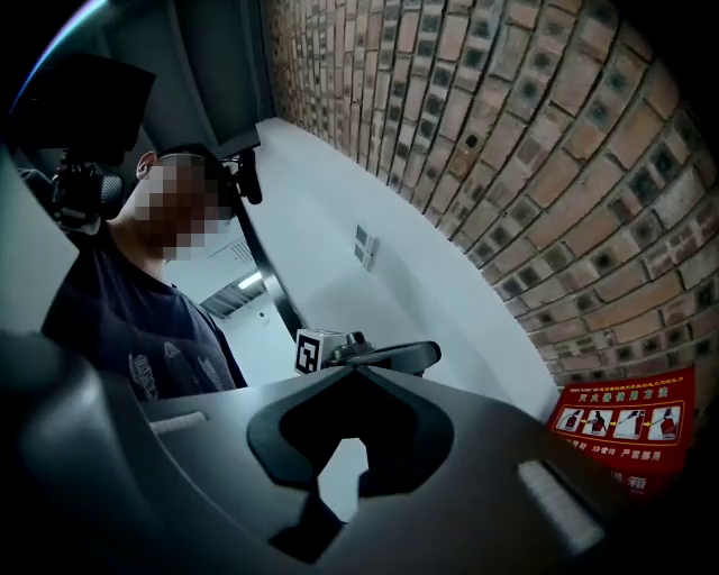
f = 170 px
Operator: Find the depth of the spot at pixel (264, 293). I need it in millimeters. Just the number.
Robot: 3561
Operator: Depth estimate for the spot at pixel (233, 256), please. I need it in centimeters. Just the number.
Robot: 173.8
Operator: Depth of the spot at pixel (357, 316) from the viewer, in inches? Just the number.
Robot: 22.6
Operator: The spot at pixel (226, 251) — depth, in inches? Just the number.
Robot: 63.6
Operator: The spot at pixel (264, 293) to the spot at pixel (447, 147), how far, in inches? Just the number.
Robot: 159.9
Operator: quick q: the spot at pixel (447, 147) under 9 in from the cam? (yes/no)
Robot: No
